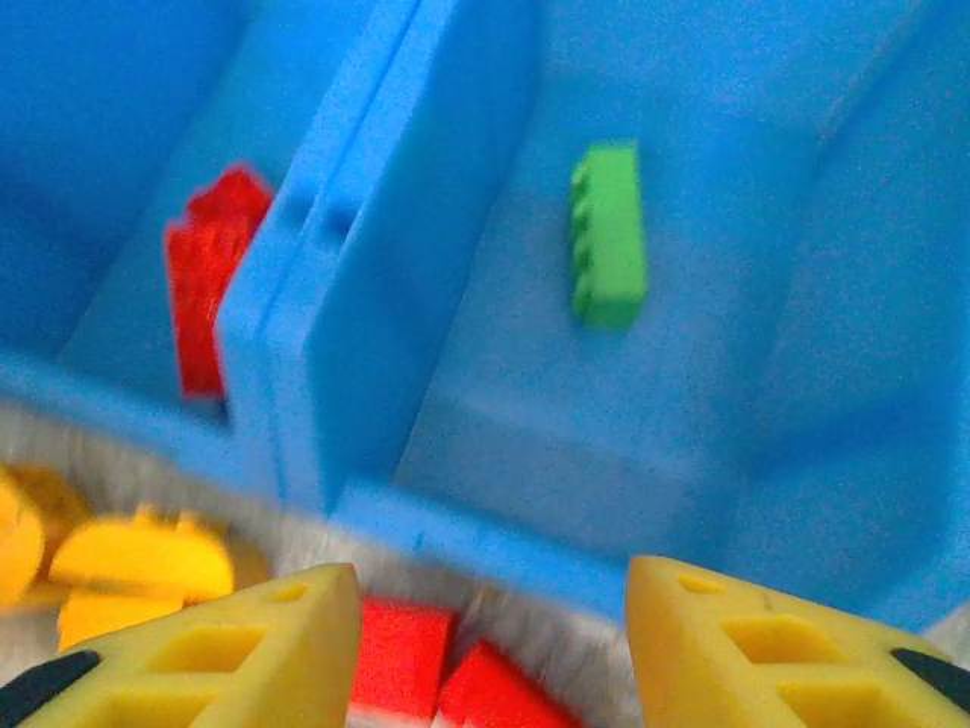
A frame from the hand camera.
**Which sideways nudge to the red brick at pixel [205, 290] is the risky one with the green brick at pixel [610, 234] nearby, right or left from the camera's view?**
right

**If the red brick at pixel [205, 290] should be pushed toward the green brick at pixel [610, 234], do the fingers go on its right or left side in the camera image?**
left

